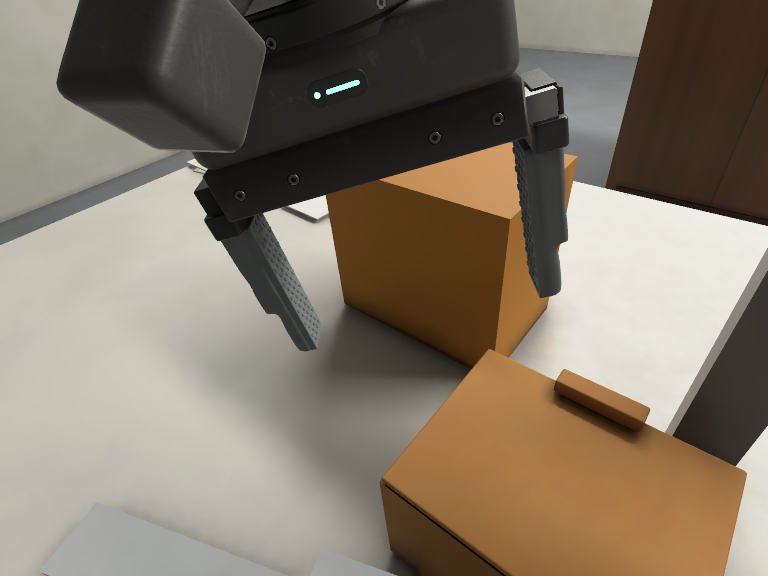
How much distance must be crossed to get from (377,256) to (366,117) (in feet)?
1.174

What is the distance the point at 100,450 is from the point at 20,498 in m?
0.071

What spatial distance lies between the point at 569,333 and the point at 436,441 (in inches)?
11.58

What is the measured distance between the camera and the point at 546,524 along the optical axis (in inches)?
10.27

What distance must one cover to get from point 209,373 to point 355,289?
19.9cm

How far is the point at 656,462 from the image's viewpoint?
0.284m

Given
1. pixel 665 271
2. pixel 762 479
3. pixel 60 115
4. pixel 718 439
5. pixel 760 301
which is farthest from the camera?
pixel 60 115

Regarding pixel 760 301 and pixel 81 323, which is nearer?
pixel 760 301

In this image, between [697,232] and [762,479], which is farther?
[697,232]

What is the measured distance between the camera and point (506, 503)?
0.272m

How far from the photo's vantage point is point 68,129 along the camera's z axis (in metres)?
2.577

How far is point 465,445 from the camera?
30.3 cm

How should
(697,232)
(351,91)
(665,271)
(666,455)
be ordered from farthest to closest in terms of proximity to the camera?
(697,232) → (665,271) → (666,455) → (351,91)

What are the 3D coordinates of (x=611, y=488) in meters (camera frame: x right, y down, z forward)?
(0.138, 0.122, 0.274)

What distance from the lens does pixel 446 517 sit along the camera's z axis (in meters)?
0.268

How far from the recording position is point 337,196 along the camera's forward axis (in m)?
0.491

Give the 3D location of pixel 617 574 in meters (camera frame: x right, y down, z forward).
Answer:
(0.124, 0.152, 0.239)

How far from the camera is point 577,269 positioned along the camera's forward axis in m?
0.623

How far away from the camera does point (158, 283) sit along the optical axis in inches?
26.48

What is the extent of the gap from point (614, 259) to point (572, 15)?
462.3 centimetres

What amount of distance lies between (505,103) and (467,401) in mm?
237

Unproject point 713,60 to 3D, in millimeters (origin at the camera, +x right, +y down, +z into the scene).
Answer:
(1223, -844, 1674)

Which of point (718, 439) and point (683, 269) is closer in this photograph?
point (718, 439)
